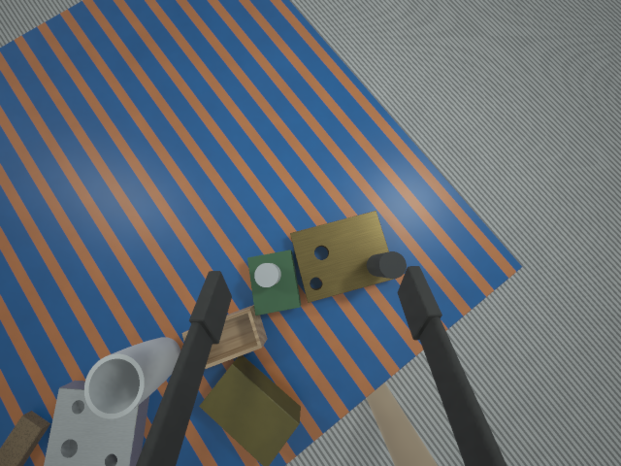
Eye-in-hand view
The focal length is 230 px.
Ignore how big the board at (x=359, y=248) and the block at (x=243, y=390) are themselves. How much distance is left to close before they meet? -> Approx. 10 centimeters
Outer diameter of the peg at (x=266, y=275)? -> Approx. 3 centimeters
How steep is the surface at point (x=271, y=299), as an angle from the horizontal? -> Approx. 0 degrees
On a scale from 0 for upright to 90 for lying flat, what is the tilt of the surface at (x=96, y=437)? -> Approx. 90 degrees
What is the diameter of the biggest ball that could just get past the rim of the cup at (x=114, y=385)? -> Approx. 5 centimeters
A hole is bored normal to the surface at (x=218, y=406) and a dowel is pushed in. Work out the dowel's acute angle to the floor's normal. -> Approx. 0 degrees
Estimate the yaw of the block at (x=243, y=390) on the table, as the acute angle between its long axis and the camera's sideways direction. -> Approx. 39 degrees
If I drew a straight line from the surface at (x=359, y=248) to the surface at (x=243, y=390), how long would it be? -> Approx. 21 centimeters
